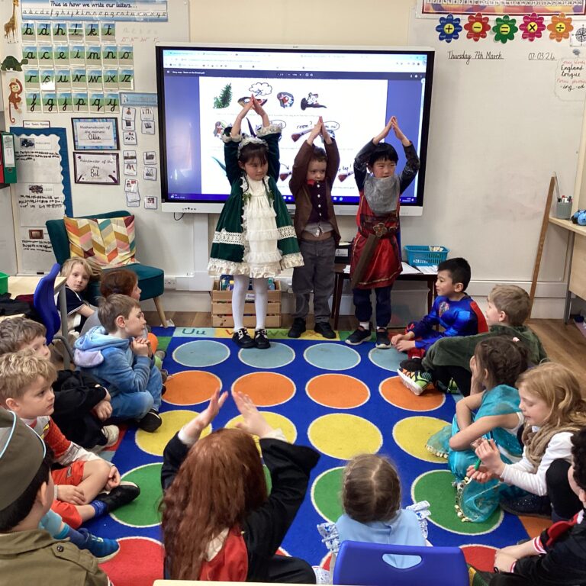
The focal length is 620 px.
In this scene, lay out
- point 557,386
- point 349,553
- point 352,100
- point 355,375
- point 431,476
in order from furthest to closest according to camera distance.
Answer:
point 352,100, point 355,375, point 431,476, point 557,386, point 349,553

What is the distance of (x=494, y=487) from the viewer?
7.39 feet

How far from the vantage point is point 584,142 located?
4176 mm

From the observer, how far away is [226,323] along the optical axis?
13.6 ft

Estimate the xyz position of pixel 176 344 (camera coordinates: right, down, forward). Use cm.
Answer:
(-72, 32, 382)

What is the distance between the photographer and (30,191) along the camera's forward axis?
4.24 m

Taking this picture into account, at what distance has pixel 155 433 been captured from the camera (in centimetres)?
277

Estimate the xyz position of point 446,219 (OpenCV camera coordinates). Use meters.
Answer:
(1.08, -0.52, 4.33)

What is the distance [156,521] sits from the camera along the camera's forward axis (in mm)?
2203

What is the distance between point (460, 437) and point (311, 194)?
1.97 metres

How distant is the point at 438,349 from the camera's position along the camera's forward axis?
2963 mm

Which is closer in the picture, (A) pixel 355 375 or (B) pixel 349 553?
(B) pixel 349 553

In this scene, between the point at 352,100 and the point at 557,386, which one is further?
the point at 352,100

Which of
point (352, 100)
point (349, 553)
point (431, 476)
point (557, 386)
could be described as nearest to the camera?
point (349, 553)

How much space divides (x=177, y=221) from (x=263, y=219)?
907 millimetres

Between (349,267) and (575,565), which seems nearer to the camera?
(575,565)

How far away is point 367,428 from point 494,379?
70 centimetres

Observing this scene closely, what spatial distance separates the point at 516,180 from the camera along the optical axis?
168 inches

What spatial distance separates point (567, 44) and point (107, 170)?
3.16m

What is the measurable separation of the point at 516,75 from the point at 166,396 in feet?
9.97

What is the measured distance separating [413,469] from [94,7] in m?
3.39

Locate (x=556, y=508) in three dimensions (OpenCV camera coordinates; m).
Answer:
(0.78, 0.64, 1.82)

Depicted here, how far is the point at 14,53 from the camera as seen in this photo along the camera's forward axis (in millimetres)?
4023
